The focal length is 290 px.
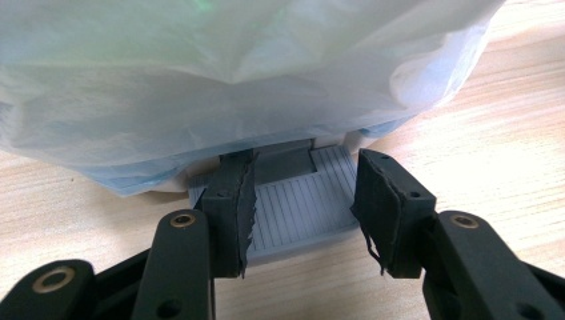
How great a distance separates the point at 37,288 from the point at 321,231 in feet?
0.24

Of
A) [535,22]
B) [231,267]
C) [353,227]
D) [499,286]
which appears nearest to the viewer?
[499,286]

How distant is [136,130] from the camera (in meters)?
0.06

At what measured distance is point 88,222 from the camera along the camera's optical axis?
4.74 inches

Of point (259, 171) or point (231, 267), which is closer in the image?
point (231, 267)

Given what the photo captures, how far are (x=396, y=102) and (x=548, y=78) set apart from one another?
6.73 inches

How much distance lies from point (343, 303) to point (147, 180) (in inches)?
3.09

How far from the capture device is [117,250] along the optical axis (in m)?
0.11

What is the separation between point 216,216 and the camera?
7.1 cm

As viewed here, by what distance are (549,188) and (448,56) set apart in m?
0.11

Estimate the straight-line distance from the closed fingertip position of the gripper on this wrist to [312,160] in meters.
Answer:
0.008

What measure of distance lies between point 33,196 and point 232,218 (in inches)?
4.45

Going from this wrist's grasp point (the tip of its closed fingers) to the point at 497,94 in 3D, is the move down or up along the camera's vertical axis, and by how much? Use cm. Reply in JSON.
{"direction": "up", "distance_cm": 4.6}

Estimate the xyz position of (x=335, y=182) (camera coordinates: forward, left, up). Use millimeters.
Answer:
(108, -20, -8)

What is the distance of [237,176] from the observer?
0.266ft

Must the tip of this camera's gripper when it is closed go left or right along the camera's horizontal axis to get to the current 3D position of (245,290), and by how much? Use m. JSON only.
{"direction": "left", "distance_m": 0.023}

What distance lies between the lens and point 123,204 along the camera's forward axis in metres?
0.12

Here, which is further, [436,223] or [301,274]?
[301,274]

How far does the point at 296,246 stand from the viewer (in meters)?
0.10

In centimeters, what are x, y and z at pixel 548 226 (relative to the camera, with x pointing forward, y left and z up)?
(12.0, -11.1, -2.7)

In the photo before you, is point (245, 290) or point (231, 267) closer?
point (231, 267)

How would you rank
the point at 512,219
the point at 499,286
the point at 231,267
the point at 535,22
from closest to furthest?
the point at 499,286, the point at 231,267, the point at 512,219, the point at 535,22

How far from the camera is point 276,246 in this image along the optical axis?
9.7 centimetres

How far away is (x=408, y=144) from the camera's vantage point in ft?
0.47

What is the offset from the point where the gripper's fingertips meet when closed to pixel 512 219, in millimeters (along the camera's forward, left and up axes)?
(8, -88, -18)

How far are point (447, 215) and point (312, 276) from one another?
5.9cm

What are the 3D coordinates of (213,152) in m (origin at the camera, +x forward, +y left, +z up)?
(0.081, 0.019, 0.002)
